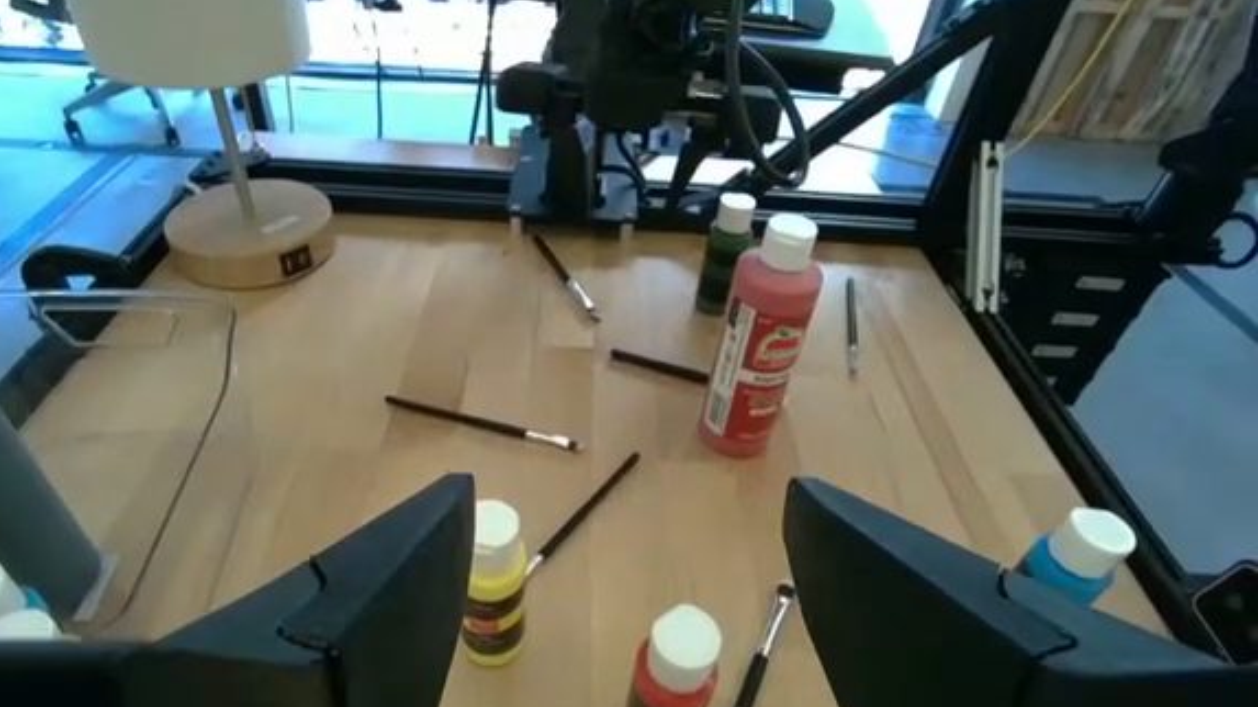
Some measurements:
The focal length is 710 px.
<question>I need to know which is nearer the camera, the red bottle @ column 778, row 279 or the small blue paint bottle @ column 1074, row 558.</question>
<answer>The small blue paint bottle</answer>
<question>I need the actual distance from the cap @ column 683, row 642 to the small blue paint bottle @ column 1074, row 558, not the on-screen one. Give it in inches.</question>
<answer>7.8 in</answer>
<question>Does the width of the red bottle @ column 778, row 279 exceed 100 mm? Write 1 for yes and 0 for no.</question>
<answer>0</answer>
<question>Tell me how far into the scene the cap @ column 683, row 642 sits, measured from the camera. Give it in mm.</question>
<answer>272 mm</answer>
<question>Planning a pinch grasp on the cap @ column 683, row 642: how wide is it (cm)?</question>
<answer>2.5 cm</answer>
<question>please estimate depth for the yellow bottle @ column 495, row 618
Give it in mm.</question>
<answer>332 mm</answer>
